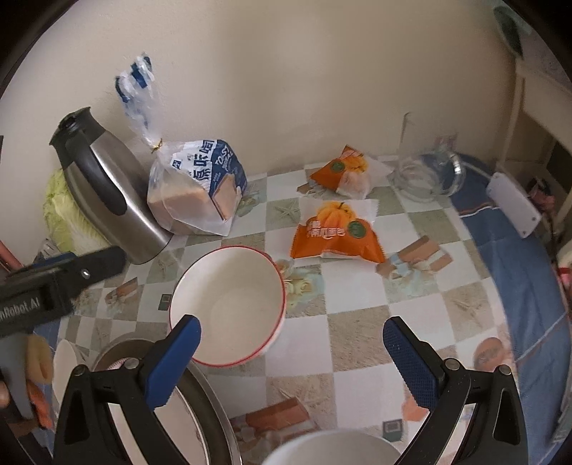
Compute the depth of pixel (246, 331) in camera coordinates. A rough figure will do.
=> Approximately 22 cm
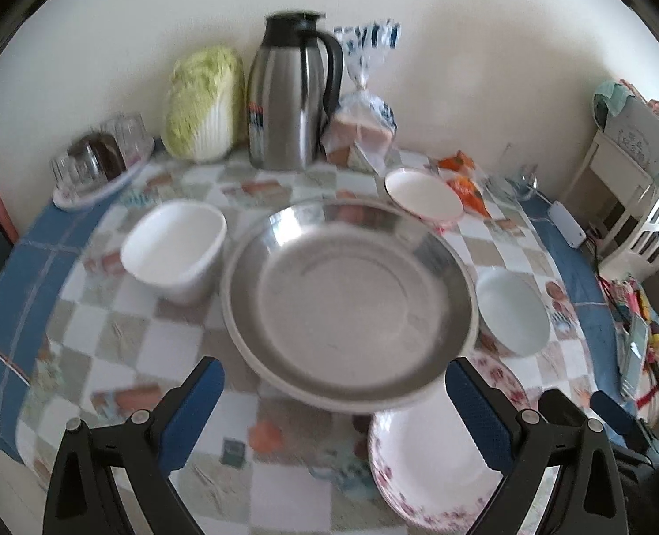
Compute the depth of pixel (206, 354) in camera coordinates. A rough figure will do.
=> Approximately 23 cm
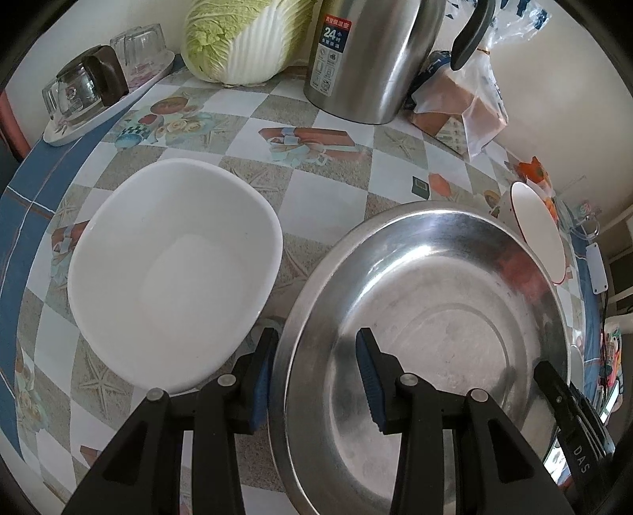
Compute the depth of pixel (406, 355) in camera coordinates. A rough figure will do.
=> Approximately 13 cm
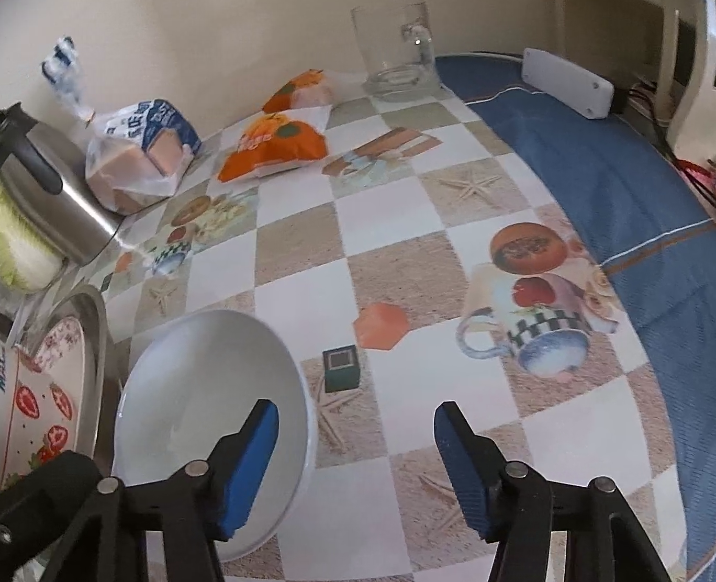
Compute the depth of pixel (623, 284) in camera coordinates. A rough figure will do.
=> Approximately 15 cm
